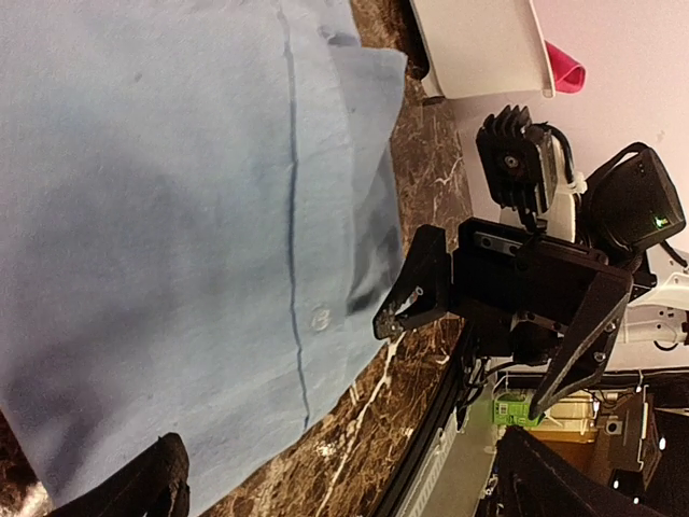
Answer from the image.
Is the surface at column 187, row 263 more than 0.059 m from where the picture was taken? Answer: yes
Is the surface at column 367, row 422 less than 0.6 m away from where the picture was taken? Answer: yes
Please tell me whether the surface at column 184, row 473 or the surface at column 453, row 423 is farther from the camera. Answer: the surface at column 453, row 423
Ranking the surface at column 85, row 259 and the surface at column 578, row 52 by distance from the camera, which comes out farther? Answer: the surface at column 578, row 52
